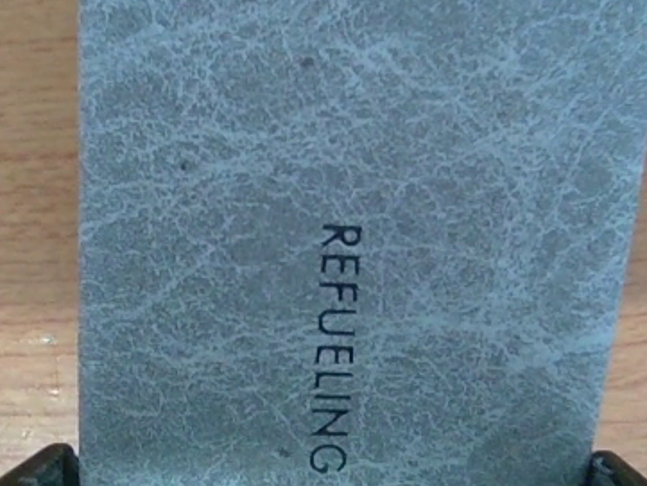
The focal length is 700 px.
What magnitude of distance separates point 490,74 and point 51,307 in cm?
8.2

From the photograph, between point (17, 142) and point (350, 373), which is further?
point (17, 142)

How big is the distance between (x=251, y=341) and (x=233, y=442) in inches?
0.50

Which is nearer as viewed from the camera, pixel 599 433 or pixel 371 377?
pixel 371 377

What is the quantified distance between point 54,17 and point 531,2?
7.3 cm

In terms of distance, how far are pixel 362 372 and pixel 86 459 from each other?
34 millimetres

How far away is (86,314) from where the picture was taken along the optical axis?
0.08m

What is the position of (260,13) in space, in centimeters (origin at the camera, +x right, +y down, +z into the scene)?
(-0.6, -2.4, 7.2)

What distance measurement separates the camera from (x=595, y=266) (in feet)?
0.26

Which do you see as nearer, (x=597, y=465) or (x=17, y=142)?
(x=597, y=465)

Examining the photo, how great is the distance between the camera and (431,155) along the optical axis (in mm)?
76

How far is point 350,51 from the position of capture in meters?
0.07

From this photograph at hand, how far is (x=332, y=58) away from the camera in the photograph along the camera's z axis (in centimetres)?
7.4

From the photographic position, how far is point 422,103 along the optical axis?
0.07 m

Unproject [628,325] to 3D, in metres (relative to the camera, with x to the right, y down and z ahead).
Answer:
(0.053, 0.014, 0.122)

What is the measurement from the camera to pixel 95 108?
7.3cm

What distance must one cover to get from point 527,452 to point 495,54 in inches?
1.85

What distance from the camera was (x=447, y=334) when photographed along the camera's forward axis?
0.08 meters

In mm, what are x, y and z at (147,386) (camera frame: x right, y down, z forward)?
(-20, 16, 80)

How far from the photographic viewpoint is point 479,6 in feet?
0.24
